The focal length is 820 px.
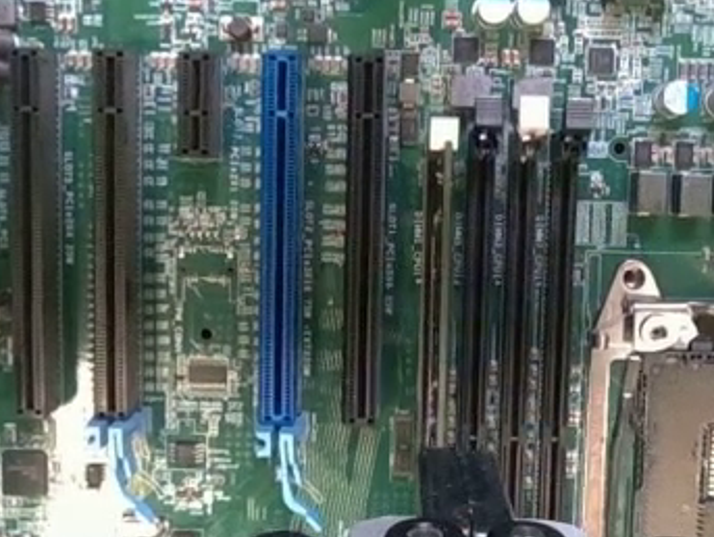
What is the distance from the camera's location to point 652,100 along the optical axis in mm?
198

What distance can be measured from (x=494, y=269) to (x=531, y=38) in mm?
57

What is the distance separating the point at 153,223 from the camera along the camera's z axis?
0.675ft

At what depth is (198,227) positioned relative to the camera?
206 mm

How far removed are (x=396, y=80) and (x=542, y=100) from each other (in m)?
0.04

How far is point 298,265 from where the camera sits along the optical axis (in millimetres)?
203

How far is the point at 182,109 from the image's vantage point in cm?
19.9

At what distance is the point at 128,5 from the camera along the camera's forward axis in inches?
7.89

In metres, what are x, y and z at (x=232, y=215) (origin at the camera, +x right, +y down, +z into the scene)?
(-0.031, -0.013, 0.205)

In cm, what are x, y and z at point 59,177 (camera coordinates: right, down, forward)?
(-7.3, -2.2, 20.4)

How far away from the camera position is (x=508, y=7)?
0.19 meters

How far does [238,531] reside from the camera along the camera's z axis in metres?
0.21

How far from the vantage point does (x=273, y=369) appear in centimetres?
20.3

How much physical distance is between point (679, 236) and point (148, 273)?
133 millimetres

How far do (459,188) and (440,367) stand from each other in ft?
0.15

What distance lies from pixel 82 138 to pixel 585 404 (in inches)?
5.60

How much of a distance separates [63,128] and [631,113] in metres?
0.14

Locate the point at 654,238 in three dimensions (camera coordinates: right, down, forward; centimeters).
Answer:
(7.4, -0.8, 20.2)
